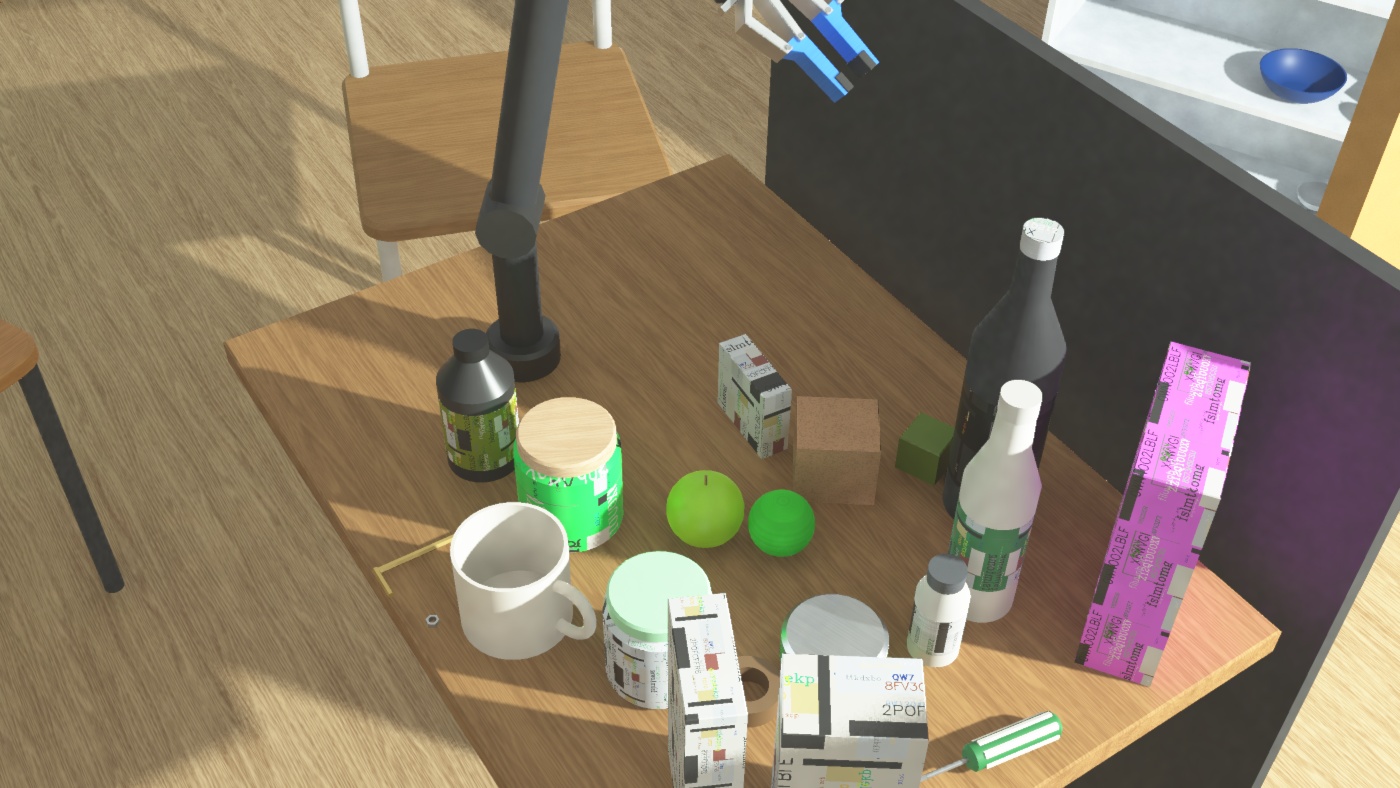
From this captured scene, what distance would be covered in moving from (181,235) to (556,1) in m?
1.79

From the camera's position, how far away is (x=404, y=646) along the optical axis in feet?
6.83

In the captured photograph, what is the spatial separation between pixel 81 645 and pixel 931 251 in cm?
131.5

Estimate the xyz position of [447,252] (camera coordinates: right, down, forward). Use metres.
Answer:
(-0.458, -0.257, 2.717)

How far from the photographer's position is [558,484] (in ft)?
3.98

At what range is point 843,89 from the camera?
1.20 metres

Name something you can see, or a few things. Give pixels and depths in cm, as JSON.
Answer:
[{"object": "bottle", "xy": [939, 612], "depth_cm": 114.9}]

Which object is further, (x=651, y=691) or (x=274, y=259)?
(x=274, y=259)

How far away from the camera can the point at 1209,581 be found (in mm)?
1263

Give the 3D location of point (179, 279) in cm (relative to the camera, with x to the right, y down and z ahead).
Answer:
(-92.3, -20.3, 265.3)

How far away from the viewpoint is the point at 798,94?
5.423 ft

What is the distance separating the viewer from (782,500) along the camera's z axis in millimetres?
1247

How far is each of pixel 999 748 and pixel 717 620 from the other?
0.27 m

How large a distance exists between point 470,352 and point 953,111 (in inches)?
20.72

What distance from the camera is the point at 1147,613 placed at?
1131mm

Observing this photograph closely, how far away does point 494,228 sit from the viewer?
1.31 m

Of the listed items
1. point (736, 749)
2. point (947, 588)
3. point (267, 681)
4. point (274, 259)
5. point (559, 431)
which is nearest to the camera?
point (736, 749)

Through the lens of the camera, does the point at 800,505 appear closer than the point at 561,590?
No
